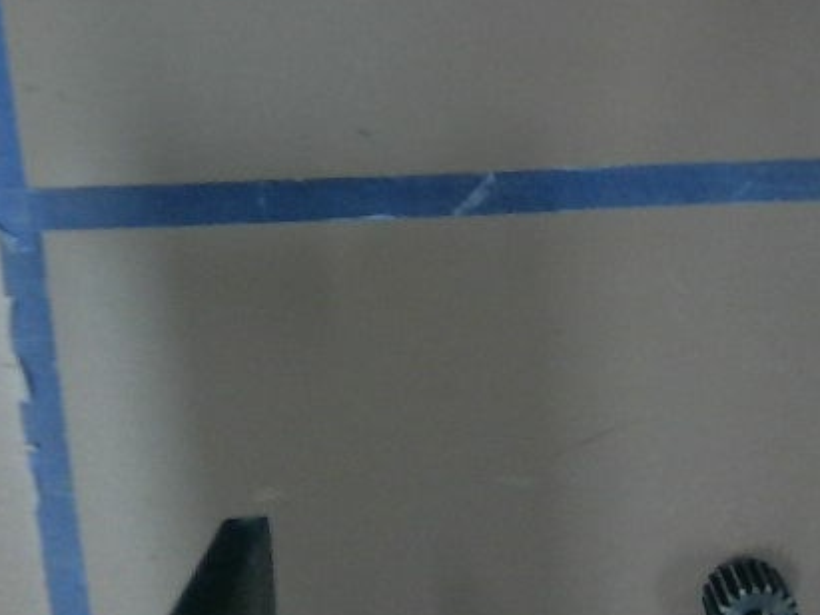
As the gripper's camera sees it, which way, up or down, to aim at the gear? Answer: down
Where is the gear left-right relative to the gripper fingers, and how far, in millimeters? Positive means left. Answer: -56
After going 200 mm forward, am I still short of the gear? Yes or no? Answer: no
